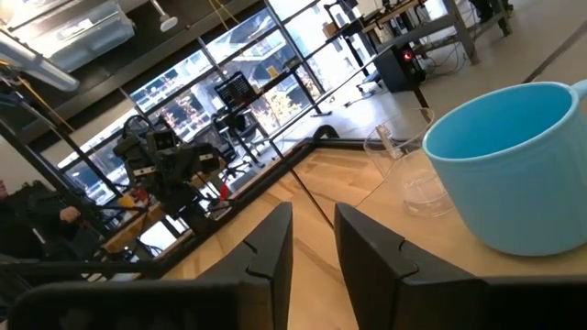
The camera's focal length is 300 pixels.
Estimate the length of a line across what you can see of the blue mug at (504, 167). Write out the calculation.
Real size ≈ 11.4 cm
Endpoints: (504, 88), (504, 251)
Apparent size = 251 − 88 = 163 px
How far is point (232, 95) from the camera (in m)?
4.34
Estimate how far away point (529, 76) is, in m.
2.24
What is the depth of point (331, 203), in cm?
52.2
